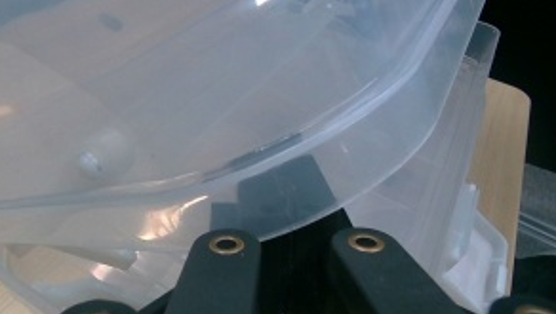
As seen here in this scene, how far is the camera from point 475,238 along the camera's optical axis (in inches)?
10.55

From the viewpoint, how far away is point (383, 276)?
6.8 centimetres

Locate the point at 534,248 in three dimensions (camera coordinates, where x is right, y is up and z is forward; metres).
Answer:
(0.782, -0.283, 1.322)

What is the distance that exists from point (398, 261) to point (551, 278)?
15.80 inches

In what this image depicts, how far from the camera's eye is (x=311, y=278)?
3.40 inches

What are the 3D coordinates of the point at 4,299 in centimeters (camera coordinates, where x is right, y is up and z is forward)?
(-17.7, -9.2, 24.6)

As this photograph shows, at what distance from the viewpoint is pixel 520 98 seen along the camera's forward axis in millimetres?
563

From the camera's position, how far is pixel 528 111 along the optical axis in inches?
21.28

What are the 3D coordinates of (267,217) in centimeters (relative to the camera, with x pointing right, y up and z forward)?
(-0.3, -1.4, 9.2)

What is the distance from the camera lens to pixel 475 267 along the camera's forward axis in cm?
25.3

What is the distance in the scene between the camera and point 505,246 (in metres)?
0.27

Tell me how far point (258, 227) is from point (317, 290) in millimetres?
19

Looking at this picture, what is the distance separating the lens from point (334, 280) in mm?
75

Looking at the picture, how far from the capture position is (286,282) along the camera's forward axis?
0.09 metres
